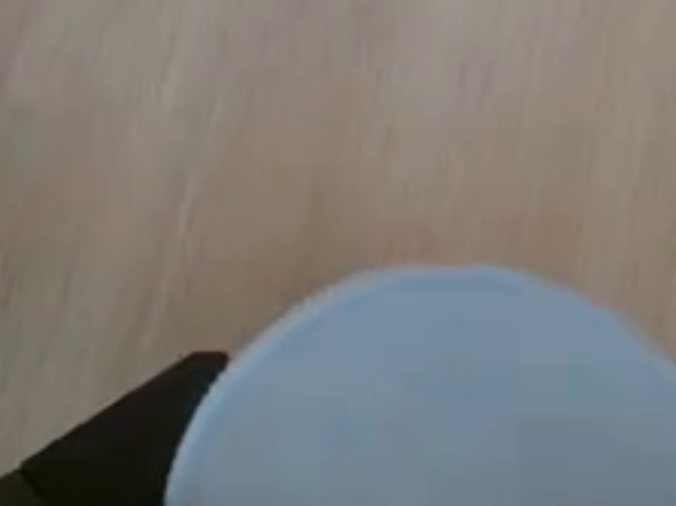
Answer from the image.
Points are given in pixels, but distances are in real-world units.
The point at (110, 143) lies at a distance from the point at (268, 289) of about 33 millimeters.
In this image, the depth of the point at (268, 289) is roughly 147 millimeters.
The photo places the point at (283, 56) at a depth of 147 millimeters.
